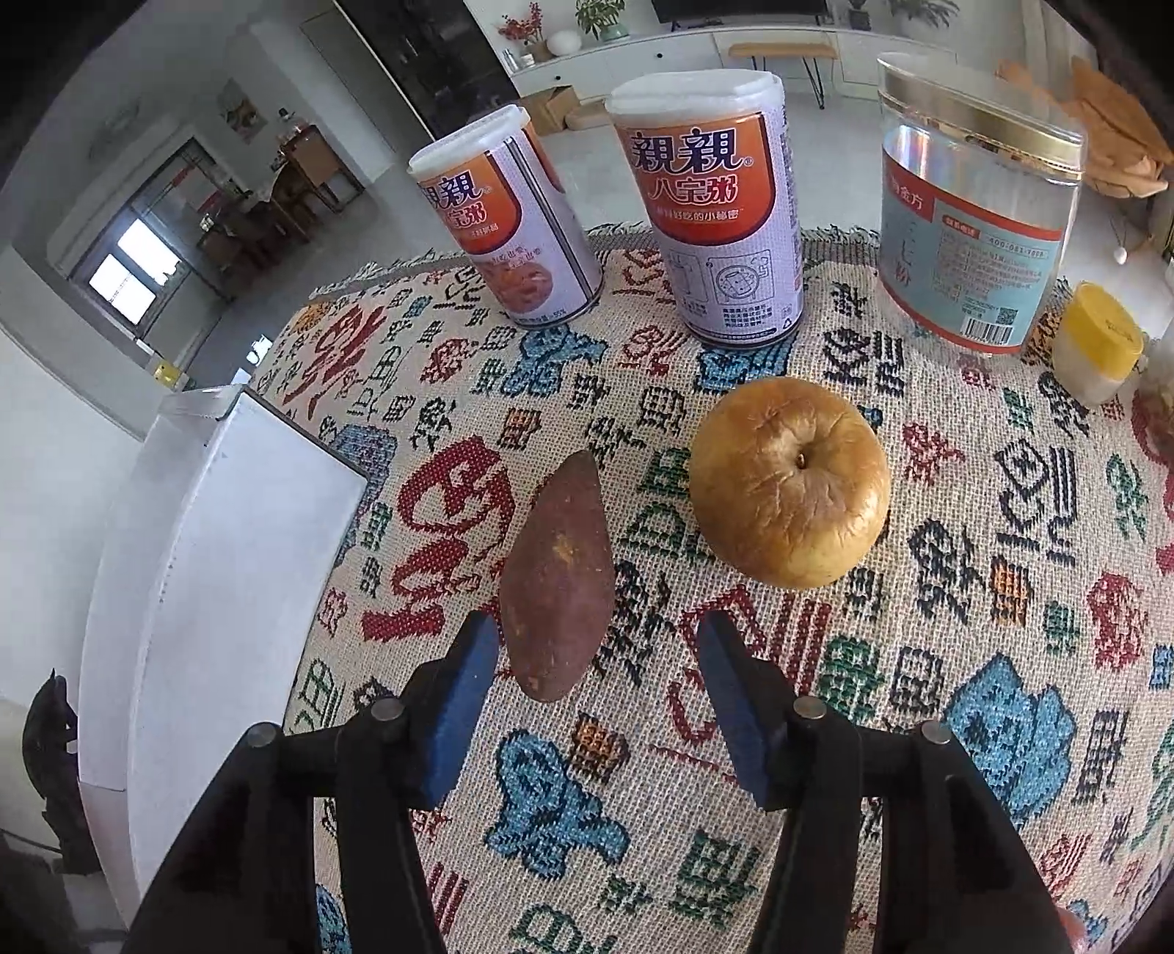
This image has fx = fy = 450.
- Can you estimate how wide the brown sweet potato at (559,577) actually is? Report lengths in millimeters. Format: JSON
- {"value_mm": 43}
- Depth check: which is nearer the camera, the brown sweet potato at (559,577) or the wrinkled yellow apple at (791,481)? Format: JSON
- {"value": "wrinkled yellow apple"}
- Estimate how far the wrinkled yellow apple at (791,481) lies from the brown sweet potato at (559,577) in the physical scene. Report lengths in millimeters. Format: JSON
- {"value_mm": 82}
